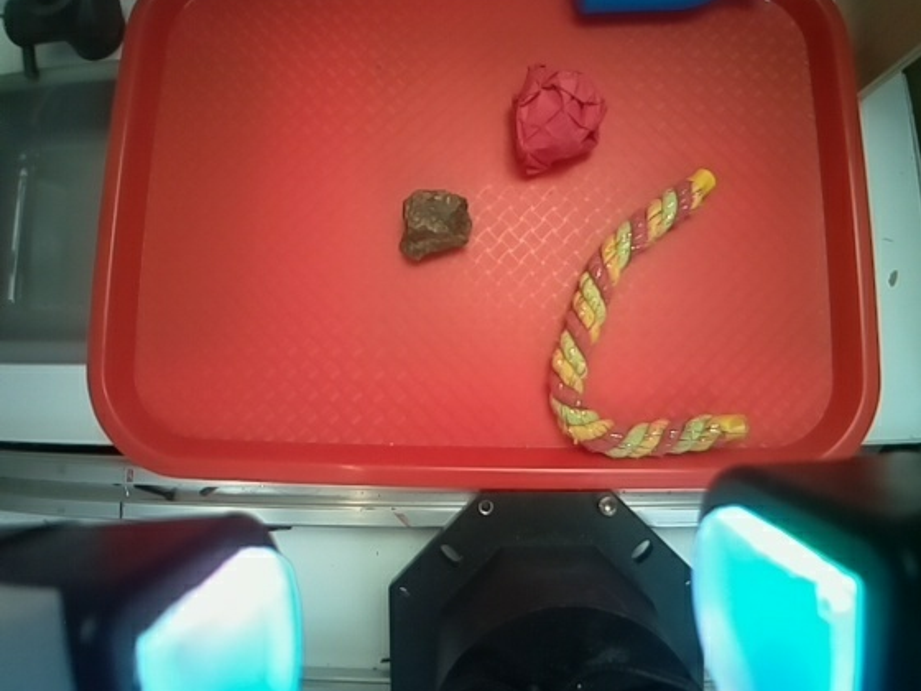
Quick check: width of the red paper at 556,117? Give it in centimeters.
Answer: 4.4 cm
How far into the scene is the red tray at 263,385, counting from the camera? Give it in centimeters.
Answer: The red tray at 263,385 sits about 28.5 cm away.
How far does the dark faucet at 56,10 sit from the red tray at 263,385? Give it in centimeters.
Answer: 23.7 cm or so.
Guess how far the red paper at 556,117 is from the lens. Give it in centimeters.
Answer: Approximately 26.0 cm.
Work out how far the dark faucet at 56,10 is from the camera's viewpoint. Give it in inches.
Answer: Around 10.5 in.
